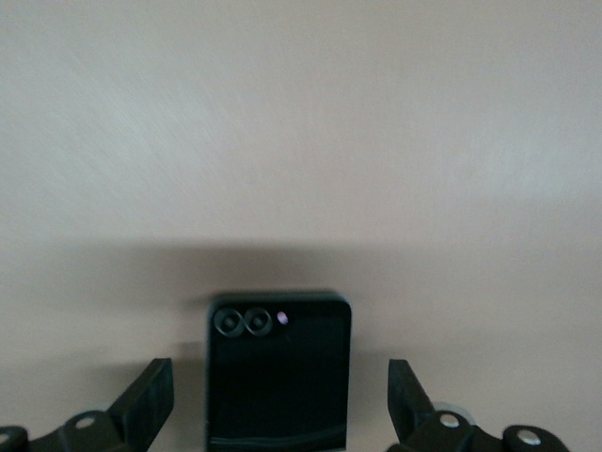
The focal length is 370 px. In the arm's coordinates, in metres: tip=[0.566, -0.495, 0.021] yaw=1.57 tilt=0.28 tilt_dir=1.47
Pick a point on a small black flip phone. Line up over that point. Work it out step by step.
Small black flip phone: at (278, 377)
Going straight down, the gripper lands at: (277, 359)
Offset right in the image ≈ 0.001 m
Offset up in the image ≈ -0.009 m
Image right, in the arm's axes = (cos(yaw), sin(yaw)) = (cos(1.57), sin(1.57)) = (0.001, 1.000)
Image up, in the arm's axes = (-sin(yaw), cos(yaw)) = (-1.000, 0.001)
Move = offset right × image right + offset up × image up = 0.001 × (0.001, 1.000) + (-0.009) × (-1.000, 0.001) = (0.009, 0.001) m
New position = tip + move = (0.566, -0.495) + (0.009, 0.001) = (0.575, -0.494) m
Distance to move = √(0.009² + 0.001²) = 0.009 m
Already lined up (within 0.02 m)? 0.009 < 0.02, so yes
